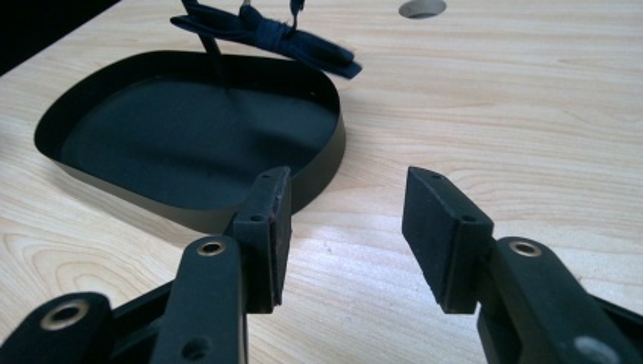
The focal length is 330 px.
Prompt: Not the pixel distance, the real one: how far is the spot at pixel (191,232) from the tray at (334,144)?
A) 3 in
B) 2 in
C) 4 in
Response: C) 4 in

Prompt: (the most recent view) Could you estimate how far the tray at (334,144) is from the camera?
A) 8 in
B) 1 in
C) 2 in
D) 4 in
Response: A) 8 in

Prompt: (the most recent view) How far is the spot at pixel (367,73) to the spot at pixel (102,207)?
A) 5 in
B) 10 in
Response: B) 10 in

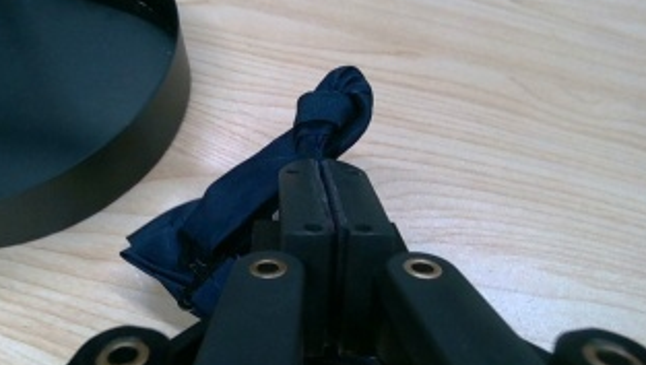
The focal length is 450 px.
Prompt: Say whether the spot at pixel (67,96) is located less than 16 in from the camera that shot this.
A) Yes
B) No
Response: A) Yes

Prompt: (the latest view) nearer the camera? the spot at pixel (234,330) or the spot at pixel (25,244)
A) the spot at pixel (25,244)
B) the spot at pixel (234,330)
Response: B) the spot at pixel (234,330)

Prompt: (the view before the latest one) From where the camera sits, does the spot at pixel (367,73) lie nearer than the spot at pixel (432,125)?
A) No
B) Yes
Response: A) No

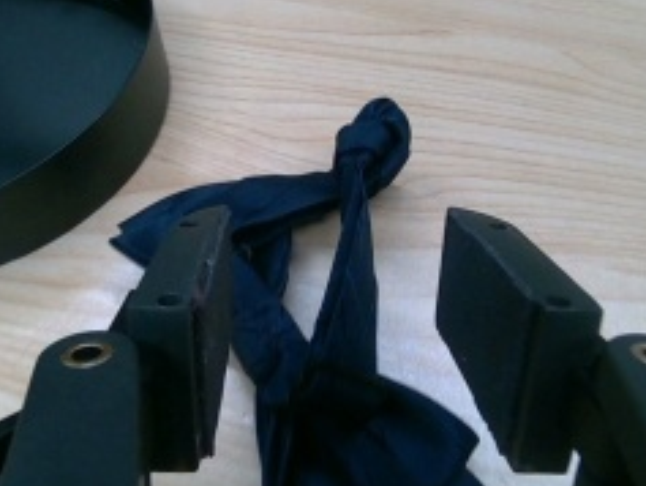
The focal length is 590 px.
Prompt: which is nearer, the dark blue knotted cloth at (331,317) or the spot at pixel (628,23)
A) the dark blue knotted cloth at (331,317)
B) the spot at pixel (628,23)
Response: A) the dark blue knotted cloth at (331,317)

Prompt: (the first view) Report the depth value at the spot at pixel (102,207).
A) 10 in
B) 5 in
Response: A) 10 in

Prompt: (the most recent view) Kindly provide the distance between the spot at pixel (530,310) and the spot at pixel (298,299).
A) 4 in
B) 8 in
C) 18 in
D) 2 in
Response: A) 4 in

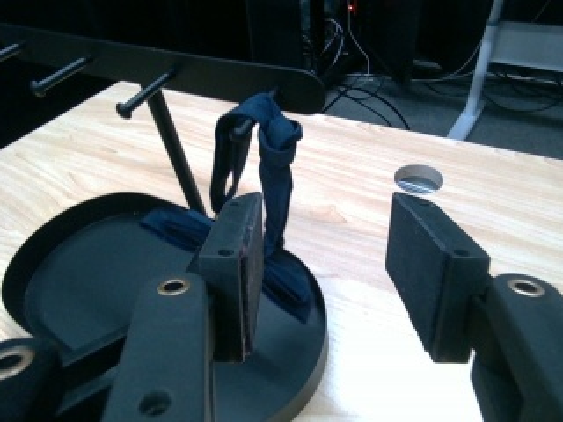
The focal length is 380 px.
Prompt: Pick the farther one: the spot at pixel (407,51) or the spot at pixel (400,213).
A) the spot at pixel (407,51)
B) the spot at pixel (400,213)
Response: A) the spot at pixel (407,51)

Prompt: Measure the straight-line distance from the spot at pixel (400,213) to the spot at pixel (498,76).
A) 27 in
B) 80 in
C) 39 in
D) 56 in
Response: B) 80 in

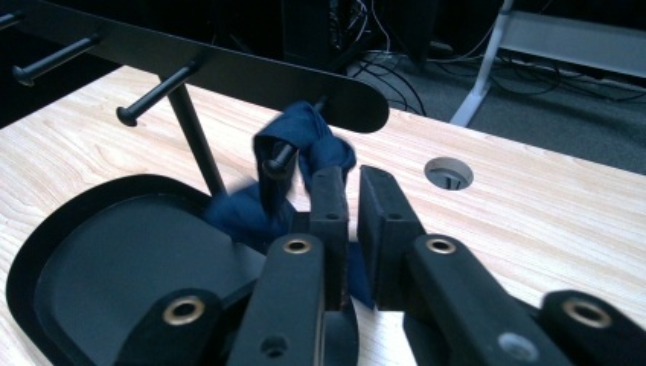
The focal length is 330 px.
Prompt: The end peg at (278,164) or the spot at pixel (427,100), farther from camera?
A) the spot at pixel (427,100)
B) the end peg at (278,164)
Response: A) the spot at pixel (427,100)

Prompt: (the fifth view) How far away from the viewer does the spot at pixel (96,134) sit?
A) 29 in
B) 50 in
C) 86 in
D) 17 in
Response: D) 17 in

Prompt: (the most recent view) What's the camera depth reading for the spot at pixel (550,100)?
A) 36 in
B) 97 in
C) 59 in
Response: C) 59 in

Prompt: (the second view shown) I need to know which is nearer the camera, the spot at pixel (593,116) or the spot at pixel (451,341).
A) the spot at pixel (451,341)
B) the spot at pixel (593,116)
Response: A) the spot at pixel (451,341)

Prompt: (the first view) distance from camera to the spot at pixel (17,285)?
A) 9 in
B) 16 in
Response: A) 9 in

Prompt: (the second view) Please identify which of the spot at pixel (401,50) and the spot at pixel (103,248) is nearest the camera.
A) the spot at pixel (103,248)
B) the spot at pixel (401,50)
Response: A) the spot at pixel (103,248)

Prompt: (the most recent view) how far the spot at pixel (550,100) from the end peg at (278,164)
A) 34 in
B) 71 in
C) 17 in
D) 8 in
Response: B) 71 in

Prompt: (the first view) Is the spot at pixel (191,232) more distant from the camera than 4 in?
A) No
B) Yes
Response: B) Yes

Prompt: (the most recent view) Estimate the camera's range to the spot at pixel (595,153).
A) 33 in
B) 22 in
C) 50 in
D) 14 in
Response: C) 50 in

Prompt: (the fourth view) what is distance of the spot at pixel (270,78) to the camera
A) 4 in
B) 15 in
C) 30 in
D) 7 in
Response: D) 7 in

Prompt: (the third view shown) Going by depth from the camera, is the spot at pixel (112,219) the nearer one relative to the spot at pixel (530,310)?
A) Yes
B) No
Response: B) No

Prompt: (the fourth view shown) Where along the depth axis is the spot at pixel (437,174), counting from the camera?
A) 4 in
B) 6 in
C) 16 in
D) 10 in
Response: C) 16 in

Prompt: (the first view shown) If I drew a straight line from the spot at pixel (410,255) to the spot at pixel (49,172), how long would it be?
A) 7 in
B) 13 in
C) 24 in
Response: B) 13 in

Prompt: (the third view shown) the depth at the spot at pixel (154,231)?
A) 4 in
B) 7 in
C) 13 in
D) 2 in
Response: B) 7 in

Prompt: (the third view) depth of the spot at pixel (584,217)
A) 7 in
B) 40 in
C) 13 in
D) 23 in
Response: A) 7 in

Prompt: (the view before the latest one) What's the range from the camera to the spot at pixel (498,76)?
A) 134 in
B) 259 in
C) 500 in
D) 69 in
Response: D) 69 in

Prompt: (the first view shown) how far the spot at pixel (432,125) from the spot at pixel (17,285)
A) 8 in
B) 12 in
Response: B) 12 in

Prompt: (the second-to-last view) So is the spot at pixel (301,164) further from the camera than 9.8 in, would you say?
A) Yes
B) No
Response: A) Yes

